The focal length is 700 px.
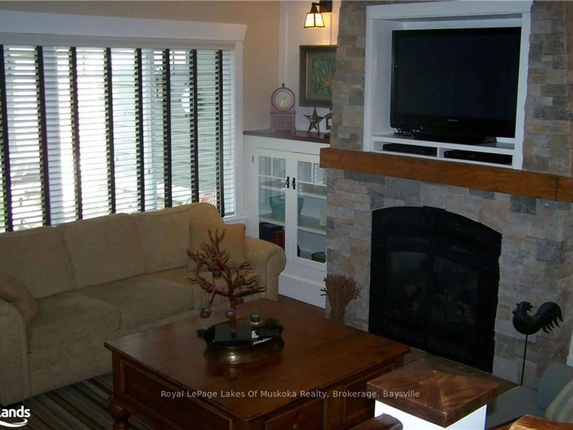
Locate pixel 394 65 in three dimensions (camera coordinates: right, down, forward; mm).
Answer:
(733, -1020, 4790)

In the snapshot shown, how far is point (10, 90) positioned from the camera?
15.2 feet

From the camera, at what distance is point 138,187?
18.0 feet

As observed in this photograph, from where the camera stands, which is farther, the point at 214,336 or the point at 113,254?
the point at 113,254

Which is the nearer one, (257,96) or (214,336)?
(214,336)

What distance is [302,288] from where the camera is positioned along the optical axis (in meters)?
5.82

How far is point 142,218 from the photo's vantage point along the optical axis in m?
5.15

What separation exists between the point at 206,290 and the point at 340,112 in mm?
2065

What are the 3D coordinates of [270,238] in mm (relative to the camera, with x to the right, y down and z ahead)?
(-137, 202, 6094)

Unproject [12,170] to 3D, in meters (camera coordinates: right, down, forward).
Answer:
(-1.84, -0.30, 4.73)

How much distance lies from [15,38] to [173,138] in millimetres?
1497

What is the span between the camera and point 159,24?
5317 millimetres

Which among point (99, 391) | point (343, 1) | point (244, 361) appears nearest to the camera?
point (244, 361)

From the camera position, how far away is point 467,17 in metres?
4.42

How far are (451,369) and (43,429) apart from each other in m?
2.16

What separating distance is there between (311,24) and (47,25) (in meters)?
2.01

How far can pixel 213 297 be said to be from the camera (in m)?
3.44

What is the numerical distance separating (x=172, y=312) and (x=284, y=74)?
255 centimetres

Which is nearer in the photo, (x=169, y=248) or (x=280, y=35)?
(x=169, y=248)

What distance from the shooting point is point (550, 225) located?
13.2ft

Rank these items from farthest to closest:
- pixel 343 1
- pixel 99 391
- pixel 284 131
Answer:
pixel 284 131, pixel 343 1, pixel 99 391

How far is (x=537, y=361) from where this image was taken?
166 inches

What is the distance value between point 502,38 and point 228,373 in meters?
2.56
